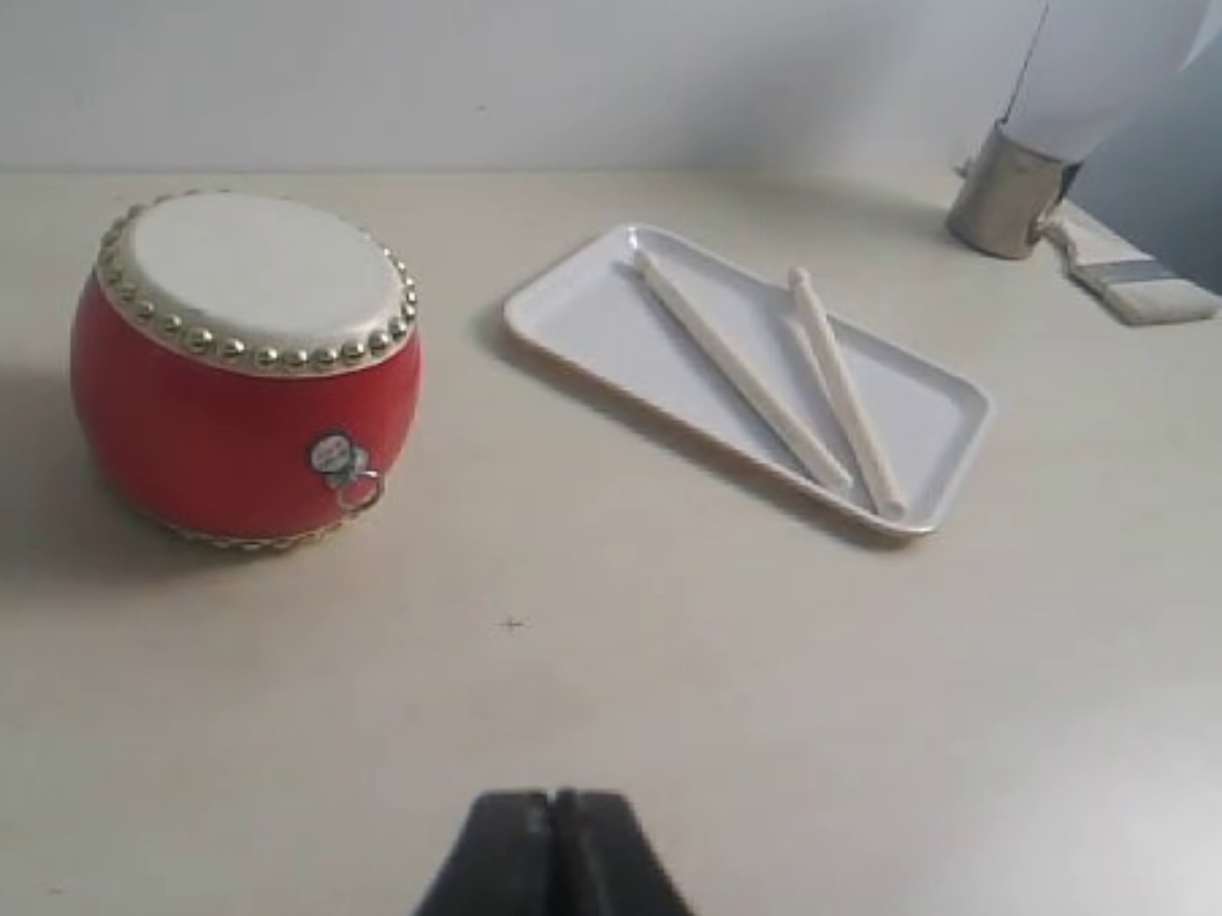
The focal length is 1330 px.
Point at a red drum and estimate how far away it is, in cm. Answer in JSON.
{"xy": [250, 361], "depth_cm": 46.8}
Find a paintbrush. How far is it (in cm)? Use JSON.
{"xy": [1125, 275], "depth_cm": 96.4}
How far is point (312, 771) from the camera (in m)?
0.460
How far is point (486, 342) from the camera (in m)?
0.700
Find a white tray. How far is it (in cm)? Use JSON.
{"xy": [581, 331], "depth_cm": 73.4}
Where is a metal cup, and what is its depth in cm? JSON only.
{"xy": [1009, 188], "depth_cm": 91.7}
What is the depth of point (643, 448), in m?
0.664
